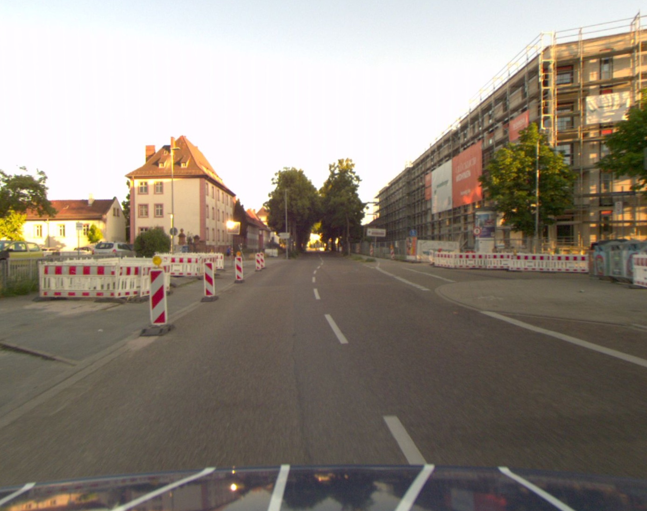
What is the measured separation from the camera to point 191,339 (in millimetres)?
7813

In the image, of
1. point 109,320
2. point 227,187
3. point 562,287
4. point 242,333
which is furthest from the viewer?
point 227,187

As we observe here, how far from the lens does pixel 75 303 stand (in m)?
12.3

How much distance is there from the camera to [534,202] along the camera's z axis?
30.3 metres

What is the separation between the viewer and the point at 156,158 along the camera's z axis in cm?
6115

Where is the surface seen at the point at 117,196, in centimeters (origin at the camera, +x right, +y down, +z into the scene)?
(-3144, -899, 6188)

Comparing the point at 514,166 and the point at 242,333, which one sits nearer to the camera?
the point at 242,333

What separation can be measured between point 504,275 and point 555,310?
13.5 m

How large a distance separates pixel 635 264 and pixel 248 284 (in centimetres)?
1445

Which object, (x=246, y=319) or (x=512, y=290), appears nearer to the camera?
(x=246, y=319)

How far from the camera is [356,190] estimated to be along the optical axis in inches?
3025

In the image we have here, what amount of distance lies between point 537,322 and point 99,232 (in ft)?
185

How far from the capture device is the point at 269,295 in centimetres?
1482

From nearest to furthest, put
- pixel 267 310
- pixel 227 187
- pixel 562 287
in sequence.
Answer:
1. pixel 267 310
2. pixel 562 287
3. pixel 227 187

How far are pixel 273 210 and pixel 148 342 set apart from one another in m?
62.2

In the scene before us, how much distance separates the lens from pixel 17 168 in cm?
1428

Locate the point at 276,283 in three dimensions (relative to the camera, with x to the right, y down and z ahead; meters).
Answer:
(-2.23, 1.27, 19.14)

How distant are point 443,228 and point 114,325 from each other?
56903mm

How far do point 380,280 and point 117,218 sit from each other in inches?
2143

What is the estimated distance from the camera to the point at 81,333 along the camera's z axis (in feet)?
26.4

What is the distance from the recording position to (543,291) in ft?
49.5

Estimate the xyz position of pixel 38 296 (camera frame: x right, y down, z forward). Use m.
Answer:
(-9.40, 1.36, 13.16)
